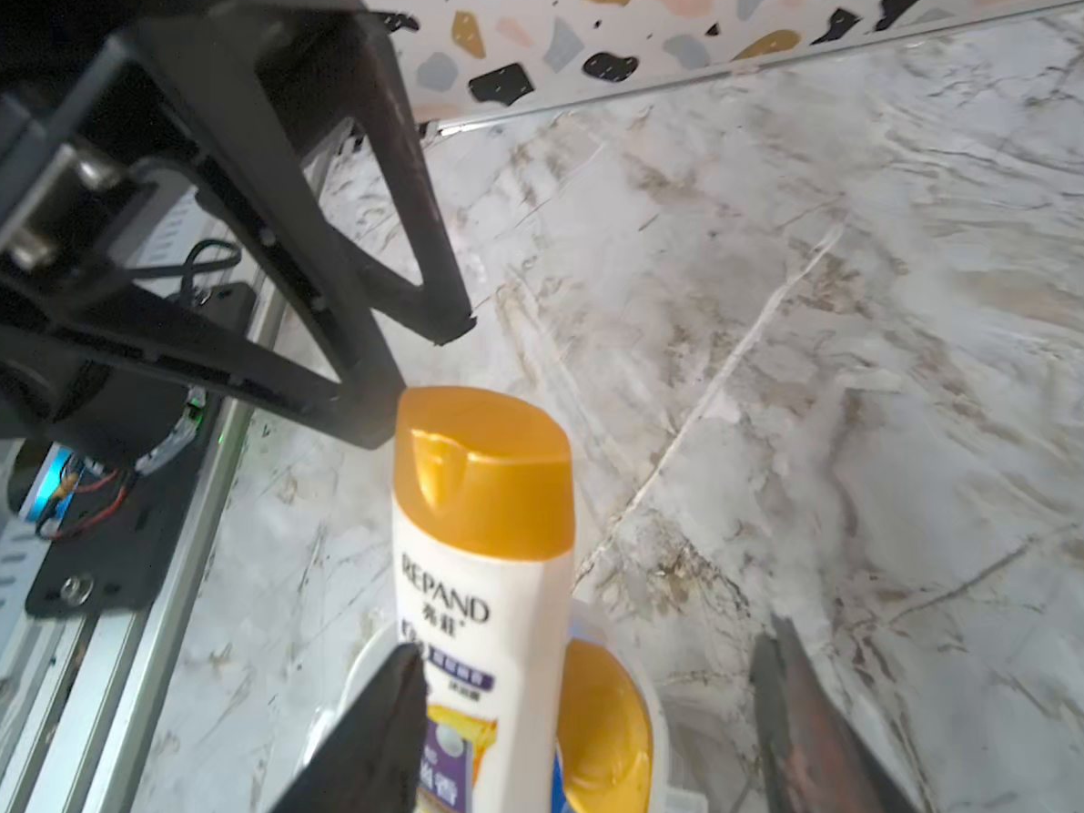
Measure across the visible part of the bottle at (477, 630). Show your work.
Actual size ≈ 3.4 cm
Opposite edges: (398, 630), (567, 630)
Apparent size = 567 - 398 = 169 px
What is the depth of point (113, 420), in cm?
32.5
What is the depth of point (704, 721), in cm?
24.2
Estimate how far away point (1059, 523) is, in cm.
25.5
